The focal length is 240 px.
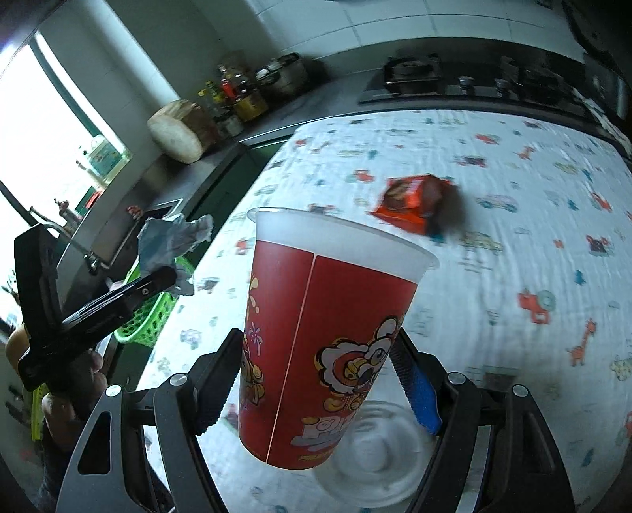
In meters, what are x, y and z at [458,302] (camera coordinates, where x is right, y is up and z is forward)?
(0.129, -0.030, 0.191)

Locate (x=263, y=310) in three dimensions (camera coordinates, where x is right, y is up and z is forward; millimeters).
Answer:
(-19, -15, 87)

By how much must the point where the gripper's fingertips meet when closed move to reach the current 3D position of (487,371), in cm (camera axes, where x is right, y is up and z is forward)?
(13.9, -4.7, 1.9)

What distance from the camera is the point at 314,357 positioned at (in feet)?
0.265

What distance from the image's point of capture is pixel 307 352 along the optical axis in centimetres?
8.1

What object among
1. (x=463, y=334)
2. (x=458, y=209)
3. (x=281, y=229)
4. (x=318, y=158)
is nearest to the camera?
(x=281, y=229)

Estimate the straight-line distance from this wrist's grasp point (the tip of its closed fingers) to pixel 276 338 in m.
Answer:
0.049

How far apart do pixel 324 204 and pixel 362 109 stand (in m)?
0.384

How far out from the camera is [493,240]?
0.663 ft

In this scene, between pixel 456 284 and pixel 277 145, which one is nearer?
pixel 456 284

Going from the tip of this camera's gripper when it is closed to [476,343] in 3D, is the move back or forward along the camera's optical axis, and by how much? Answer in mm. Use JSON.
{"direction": "forward", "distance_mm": 36}

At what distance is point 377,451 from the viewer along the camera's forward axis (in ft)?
0.486

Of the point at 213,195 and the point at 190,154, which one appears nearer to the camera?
the point at 213,195

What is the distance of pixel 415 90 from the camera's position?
1.612 feet

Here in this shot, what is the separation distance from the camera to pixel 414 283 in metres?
0.090

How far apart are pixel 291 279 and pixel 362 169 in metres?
0.323

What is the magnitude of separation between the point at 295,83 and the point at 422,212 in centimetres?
94.7

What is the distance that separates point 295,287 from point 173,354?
33.0cm

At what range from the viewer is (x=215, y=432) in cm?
21.5

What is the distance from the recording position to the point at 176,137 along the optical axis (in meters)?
0.763

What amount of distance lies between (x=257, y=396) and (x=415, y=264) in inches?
3.23

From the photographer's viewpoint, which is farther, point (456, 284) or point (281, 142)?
point (281, 142)

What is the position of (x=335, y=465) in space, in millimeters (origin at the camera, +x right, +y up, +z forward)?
(17, -164, 154)

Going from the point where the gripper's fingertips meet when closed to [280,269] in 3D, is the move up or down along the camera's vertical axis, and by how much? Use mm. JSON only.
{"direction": "up", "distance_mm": 36}

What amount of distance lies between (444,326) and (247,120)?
3.303ft

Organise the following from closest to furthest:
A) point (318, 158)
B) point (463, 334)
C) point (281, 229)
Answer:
point (281, 229)
point (463, 334)
point (318, 158)

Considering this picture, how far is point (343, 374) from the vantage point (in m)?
0.083
